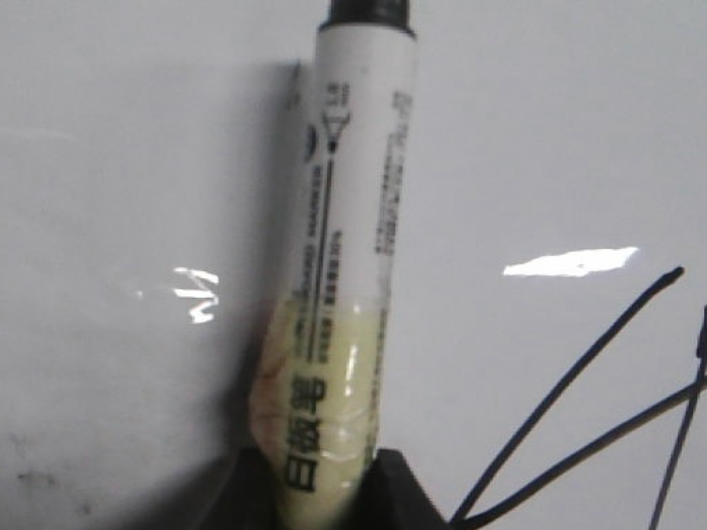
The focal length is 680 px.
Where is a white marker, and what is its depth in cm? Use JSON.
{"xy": [315, 390], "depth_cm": 10.1}
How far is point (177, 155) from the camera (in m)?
0.108
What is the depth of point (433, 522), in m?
0.090
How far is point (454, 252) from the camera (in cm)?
13.0
